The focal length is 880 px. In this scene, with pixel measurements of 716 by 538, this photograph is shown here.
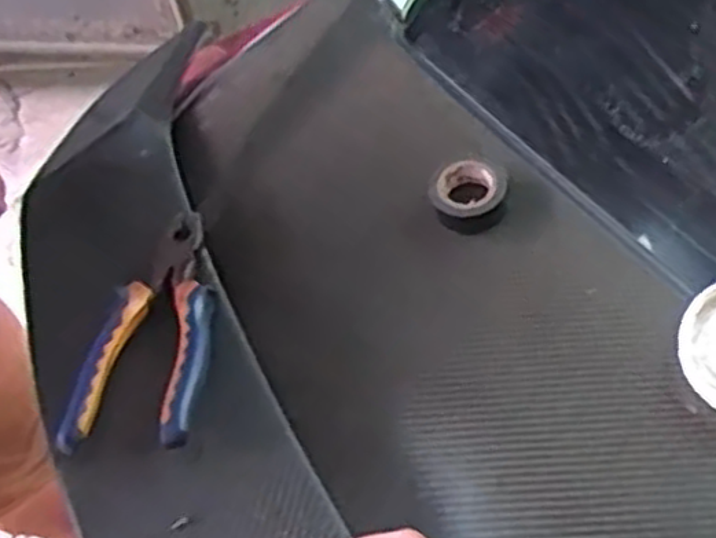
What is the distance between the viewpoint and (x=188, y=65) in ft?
2.551

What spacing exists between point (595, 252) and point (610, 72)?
0.179 m

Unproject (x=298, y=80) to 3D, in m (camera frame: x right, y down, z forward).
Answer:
(-0.047, -0.153, 0.716)

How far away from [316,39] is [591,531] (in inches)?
17.54

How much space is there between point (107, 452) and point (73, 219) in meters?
0.214

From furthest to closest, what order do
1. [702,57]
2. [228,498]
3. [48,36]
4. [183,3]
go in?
[183,3] > [48,36] > [702,57] > [228,498]

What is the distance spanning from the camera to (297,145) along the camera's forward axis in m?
0.686

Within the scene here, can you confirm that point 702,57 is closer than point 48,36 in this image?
Yes

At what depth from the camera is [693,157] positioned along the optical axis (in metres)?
0.615

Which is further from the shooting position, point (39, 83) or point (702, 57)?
point (39, 83)

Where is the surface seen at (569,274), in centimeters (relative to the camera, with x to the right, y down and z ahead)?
(14.2, 0.4, 58.0)

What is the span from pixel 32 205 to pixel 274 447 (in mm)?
273

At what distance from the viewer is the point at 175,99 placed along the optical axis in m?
0.766

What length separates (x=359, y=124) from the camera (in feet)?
2.247

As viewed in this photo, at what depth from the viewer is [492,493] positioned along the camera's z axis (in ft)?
1.741

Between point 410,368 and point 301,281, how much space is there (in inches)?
4.00

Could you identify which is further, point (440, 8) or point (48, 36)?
point (48, 36)

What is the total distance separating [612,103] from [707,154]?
0.088m

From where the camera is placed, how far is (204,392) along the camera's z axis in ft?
1.738

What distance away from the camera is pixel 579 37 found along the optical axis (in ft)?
2.306

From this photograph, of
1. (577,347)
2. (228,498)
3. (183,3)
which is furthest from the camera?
(183,3)

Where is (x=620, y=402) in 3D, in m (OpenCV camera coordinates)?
(0.162, 0.082, 0.534)

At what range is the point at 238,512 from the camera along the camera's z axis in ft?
1.626
